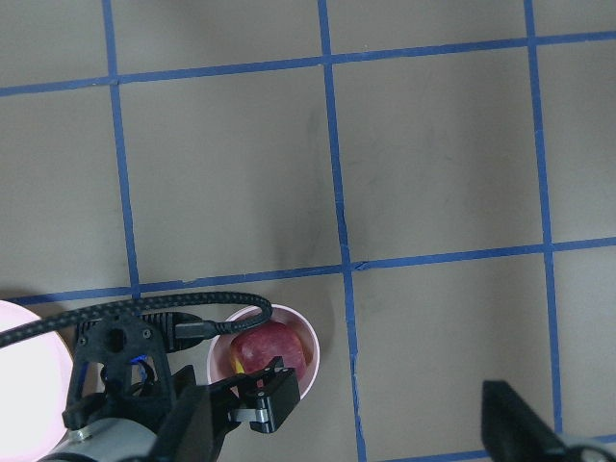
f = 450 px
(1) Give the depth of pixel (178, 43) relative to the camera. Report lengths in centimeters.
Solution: 50.5cm
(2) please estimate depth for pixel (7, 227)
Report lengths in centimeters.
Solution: 50.7cm
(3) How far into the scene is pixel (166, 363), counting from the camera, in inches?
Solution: 12.3in
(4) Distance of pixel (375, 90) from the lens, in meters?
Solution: 0.511m
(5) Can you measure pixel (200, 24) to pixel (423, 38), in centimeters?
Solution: 25.4cm
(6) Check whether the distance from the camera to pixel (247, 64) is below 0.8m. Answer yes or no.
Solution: yes
